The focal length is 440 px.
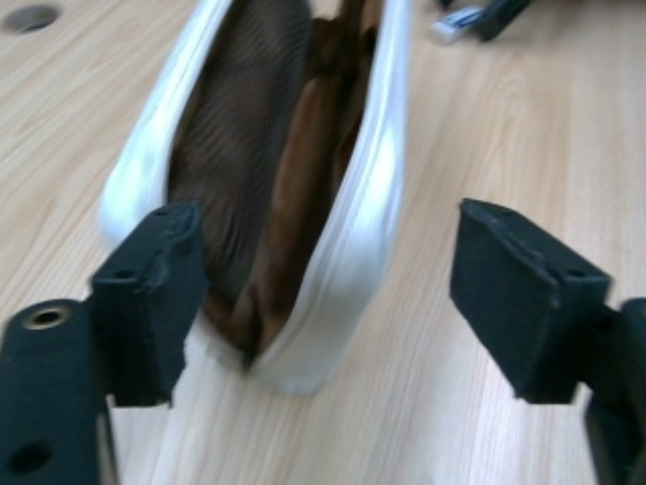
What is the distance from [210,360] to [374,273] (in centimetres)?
10.1

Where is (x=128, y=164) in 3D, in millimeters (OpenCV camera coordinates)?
(-54, -21, 118)

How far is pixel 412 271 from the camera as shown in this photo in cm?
21.6

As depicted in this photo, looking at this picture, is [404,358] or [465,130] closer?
[404,358]

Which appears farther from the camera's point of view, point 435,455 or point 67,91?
point 67,91

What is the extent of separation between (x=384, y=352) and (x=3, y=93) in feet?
1.027

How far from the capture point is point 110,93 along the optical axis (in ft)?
0.974

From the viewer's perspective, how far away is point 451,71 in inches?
12.16

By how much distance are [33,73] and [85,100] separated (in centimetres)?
6.0

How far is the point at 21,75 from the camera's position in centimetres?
30.9

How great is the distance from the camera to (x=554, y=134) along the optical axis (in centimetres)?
27.2

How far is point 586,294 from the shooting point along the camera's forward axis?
0.075m

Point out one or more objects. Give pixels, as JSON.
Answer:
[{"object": "pouch", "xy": [277, 172]}]

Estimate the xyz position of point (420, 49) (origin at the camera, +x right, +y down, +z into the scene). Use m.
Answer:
(0.072, -0.142, 0.326)

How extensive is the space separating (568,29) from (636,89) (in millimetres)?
78

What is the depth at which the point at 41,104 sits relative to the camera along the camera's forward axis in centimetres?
29.1

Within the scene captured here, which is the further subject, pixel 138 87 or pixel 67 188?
pixel 138 87

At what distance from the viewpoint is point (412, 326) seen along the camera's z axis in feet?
0.654
